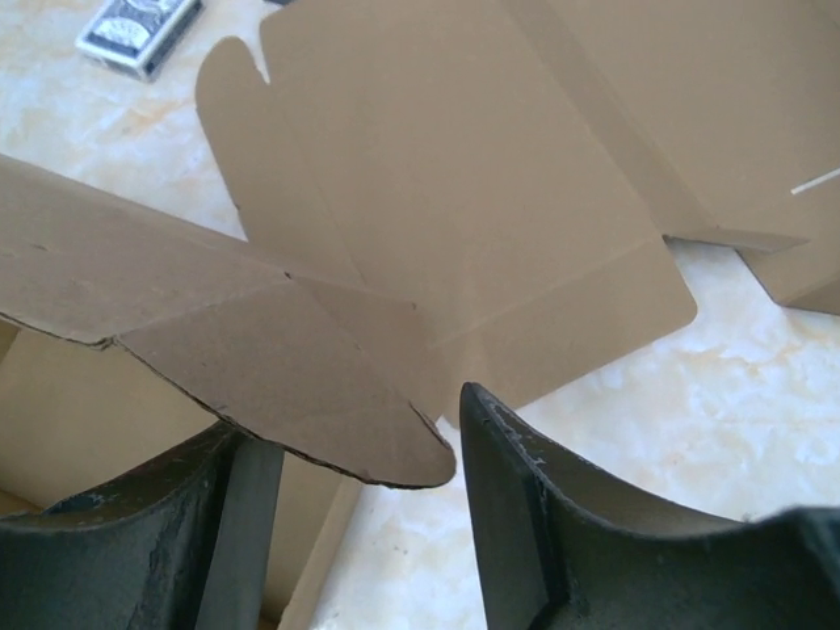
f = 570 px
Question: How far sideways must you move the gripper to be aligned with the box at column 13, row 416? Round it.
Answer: Approximately 0.24 m left.

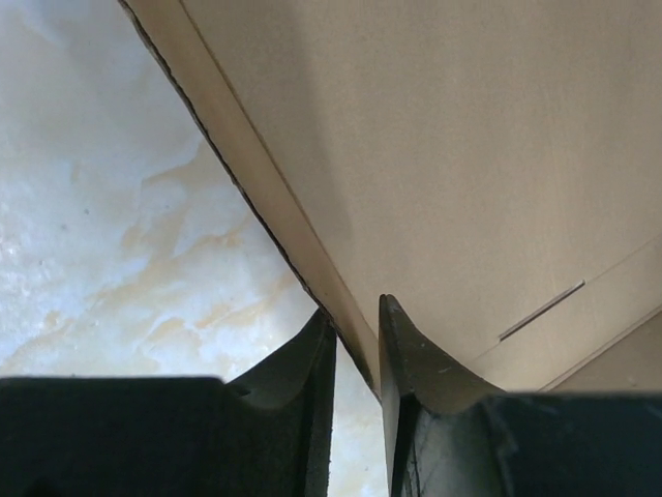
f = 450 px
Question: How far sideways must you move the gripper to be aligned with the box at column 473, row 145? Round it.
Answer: Approximately 0.05 m right.

